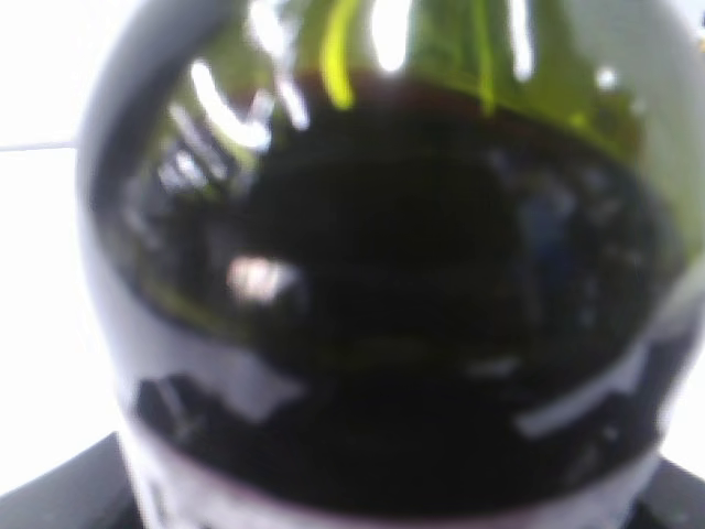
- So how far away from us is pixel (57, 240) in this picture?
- 27.7 centimetres
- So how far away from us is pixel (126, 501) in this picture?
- 6.7 centimetres
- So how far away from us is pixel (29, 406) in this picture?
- 19.6 centimetres
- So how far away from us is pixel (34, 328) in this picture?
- 22.7 centimetres
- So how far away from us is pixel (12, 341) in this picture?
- 22.1 centimetres
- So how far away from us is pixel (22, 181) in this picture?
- 32.3 centimetres
